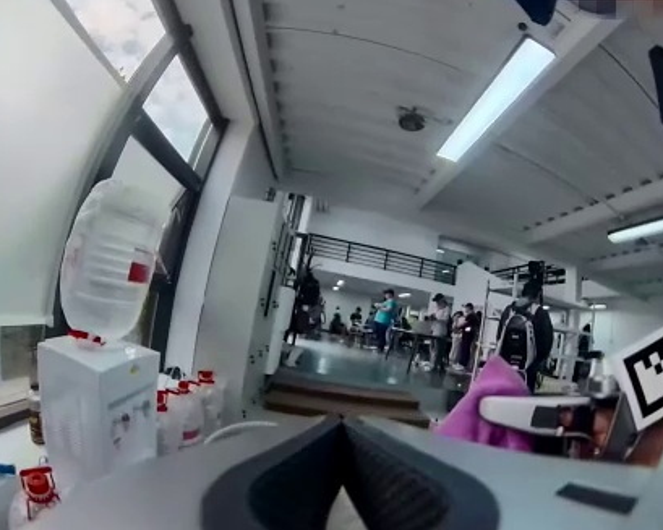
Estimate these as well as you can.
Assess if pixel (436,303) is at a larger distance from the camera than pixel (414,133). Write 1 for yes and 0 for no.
1
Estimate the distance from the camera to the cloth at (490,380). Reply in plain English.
It's 0.7 feet away.
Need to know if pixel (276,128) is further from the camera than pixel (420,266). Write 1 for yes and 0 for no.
0
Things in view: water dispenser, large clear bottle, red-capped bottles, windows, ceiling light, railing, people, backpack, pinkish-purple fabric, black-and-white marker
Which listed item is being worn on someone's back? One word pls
backpack
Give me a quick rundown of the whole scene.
It's a wide view of a bright indoor space with large windows on the left and a long ceiling light overhead. A white water dispenser with a big clear bottle on top stands at left, with more red-capped bottles near it. People are standing around in the background below a railed upper level, and a pinkish-purple cloth is at right near a black-and-white marker.
